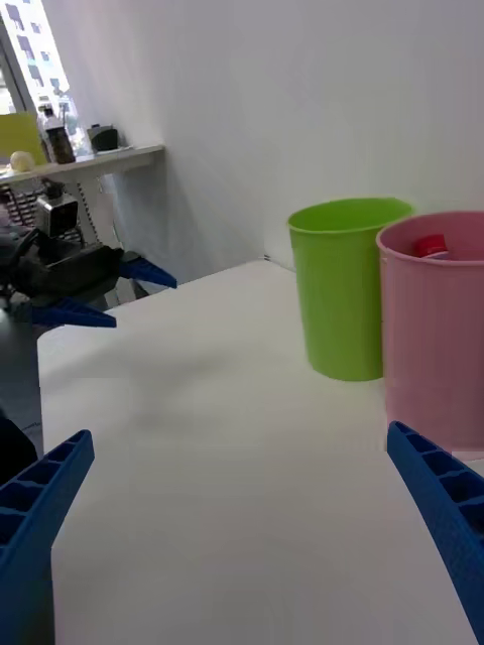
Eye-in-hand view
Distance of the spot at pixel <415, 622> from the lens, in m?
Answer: Around 0.299 m
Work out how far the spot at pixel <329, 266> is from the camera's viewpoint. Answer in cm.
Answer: Around 47.8 cm
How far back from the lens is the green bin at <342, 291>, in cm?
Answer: Around 49.0 cm
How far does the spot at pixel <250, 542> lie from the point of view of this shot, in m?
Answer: Around 0.379 m
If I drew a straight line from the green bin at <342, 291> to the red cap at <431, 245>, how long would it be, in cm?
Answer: Around 11.1 cm
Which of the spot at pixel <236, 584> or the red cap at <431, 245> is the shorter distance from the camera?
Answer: The spot at pixel <236, 584>
